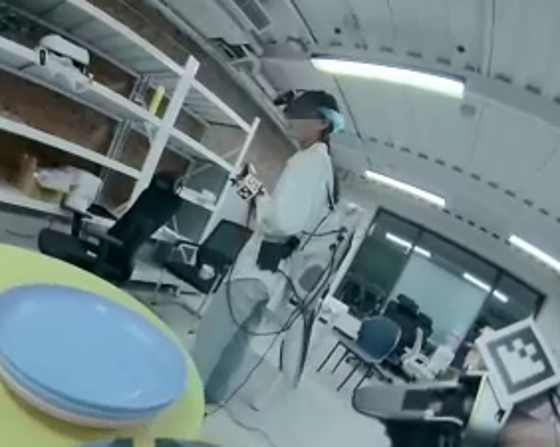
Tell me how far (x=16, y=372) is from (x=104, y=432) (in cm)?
10.9

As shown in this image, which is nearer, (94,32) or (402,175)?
(94,32)

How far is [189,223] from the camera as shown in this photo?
3.10 m

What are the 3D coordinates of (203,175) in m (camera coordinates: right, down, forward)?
(-0.765, -0.517, 3.162)

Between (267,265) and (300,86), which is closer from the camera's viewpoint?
(267,265)

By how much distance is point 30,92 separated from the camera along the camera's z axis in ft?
5.55

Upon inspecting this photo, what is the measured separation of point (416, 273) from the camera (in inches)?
216.57

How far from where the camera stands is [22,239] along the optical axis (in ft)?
5.86

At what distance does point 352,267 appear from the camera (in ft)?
19.17

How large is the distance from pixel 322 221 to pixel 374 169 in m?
4.41

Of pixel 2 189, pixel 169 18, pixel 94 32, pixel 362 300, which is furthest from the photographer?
pixel 362 300

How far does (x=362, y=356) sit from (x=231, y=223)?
1822 millimetres

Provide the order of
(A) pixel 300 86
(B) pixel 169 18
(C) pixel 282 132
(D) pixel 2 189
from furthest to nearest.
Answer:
(C) pixel 282 132
(A) pixel 300 86
(B) pixel 169 18
(D) pixel 2 189

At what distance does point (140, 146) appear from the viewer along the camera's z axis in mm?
2656

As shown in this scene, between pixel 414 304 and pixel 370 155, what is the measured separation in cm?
225.2

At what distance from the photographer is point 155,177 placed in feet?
6.23

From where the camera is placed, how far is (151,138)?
2199 millimetres

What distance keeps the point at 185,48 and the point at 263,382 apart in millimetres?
3093

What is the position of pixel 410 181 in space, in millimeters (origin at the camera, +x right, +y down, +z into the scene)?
(2093, -693, 5231)

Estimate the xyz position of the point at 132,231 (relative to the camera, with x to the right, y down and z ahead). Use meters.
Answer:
(-0.869, 0.022, 1.676)

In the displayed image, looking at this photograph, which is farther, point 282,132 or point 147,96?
point 282,132

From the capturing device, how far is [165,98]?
2.54 m

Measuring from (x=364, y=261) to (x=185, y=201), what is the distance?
3.71 metres
